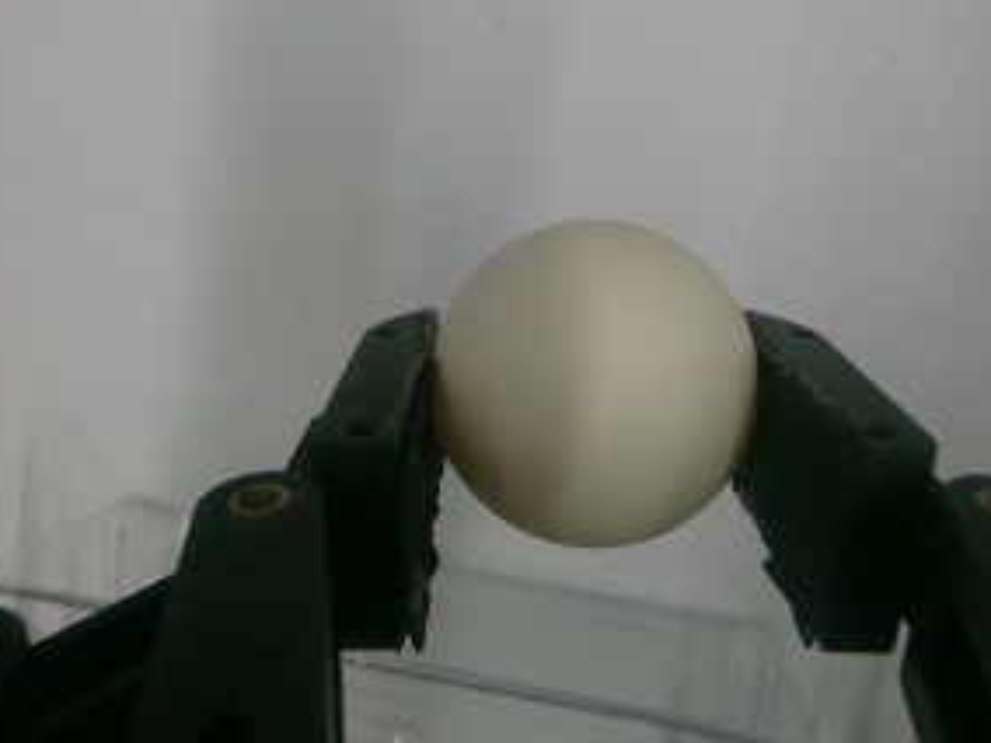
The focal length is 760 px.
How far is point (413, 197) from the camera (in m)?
0.270
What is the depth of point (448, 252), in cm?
27.0
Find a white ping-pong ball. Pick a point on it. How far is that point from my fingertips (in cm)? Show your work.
Where the fingertips would meet: pixel (584, 375), depth: about 11.4 cm
White ping-pong ball: pixel (594, 402), depth: about 7.4 cm
Ahead = object depth - fingertip depth = 7.4 - 11.4 = -4.0 cm
Right of the fingertips: about -0.2 cm
Down from the fingertips: about 0.0 cm
Straight-line distance = sqrt(ahead^2 + right^2 + down^2) = sqrt((-4.0)^2 + (-0.2)^2 + 0.0^2) = 4.0 cm
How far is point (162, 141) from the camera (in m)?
0.284
